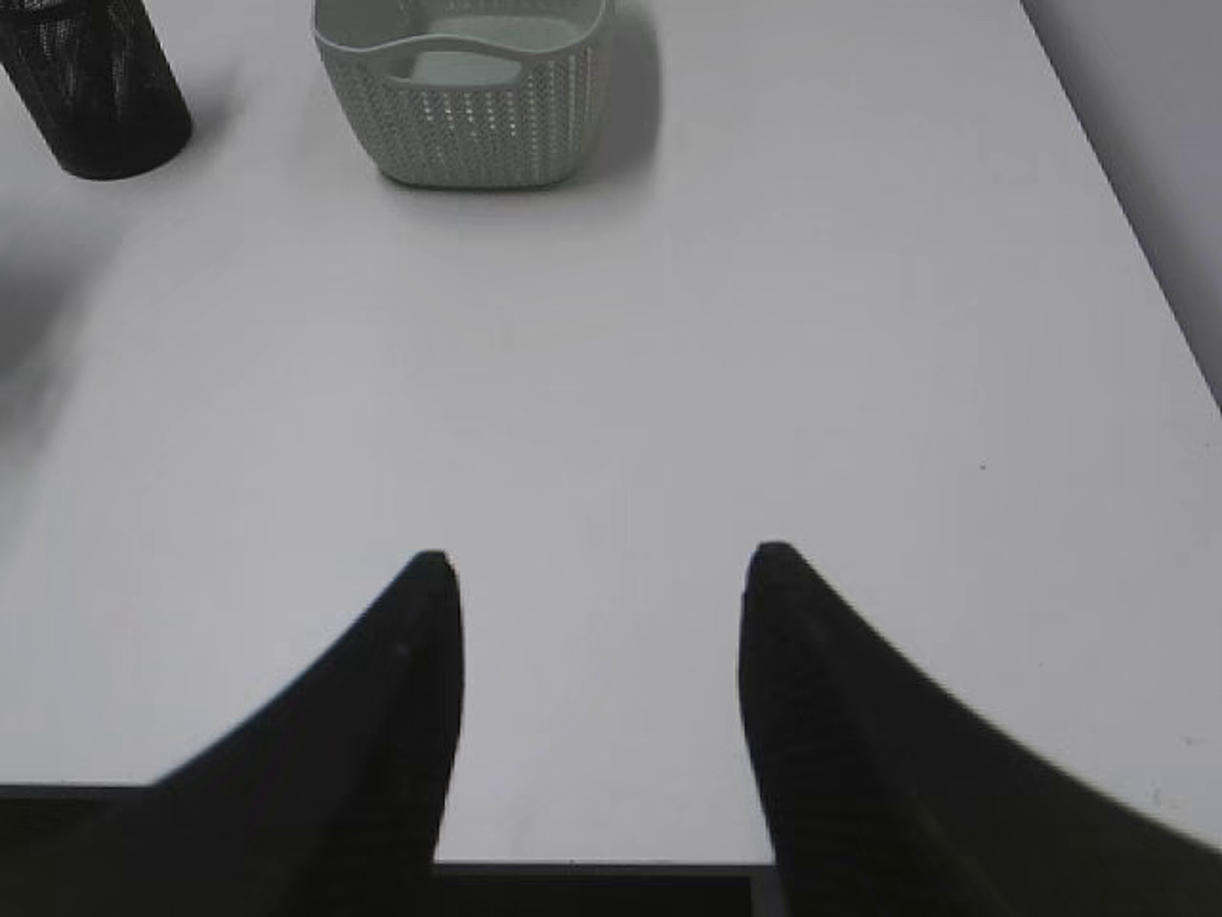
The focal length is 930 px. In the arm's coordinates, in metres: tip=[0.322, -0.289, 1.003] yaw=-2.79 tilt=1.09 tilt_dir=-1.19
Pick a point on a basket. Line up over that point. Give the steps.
Basket: pixel (464, 94)
Spot straight below the gripper: below the picture
Offset right in the picture ≈ -0.069 m
Offset up in the picture ≈ 0.354 m
Picture right, in the arm's axes = (cos(yaw), sin(yaw)) = (cos(-2.79), sin(-2.79)) = (-0.939, -0.344)
Picture up, in the arm's axes = (-sin(yaw), cos(yaw)) = (0.344, -0.939)
Move = offset right × picture right + offset up × picture up = -0.069 × (-0.939, -0.344) + 0.354 × (0.344, -0.939) = (0.187, -0.309) m
Target = tip + move = (0.322, -0.289) + (0.187, -0.309) = (0.509, -0.598) m
Length of the move = √(0.187² + (-0.309)²) = 0.361 m
Already lined up (within 0.02 m)? 0.361 ≥ 0.02, so no
